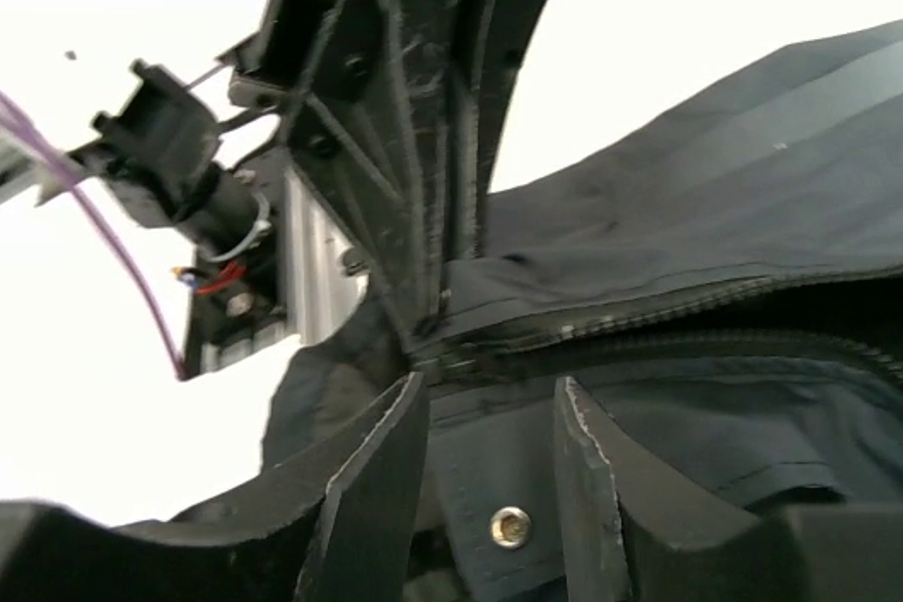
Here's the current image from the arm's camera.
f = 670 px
The horizontal offset in the image from the tool tip to the small metal snap stud located at (509, 526) is 0.4 centimeters to the right.
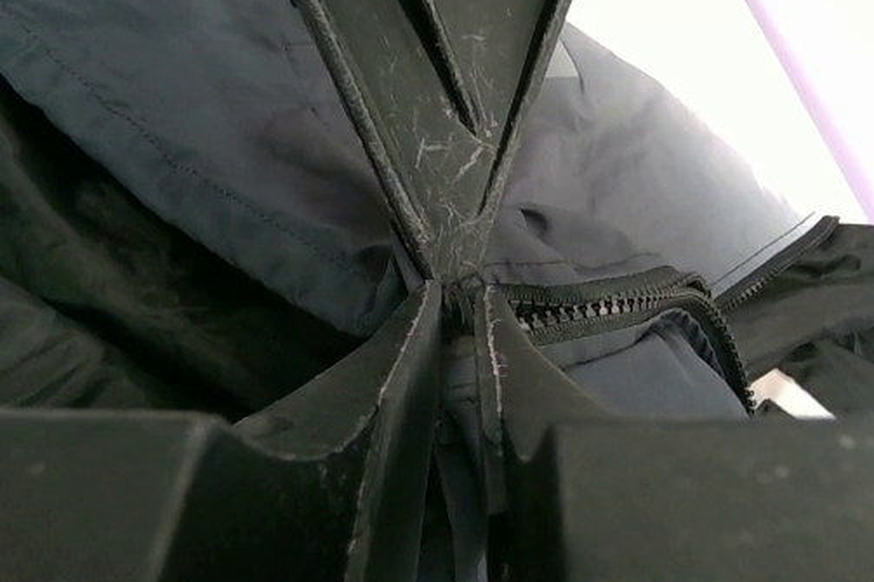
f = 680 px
The horizontal offset in the image from the tool tip to the zipper located at (624, 304) is 4.4 centimeters to the right.
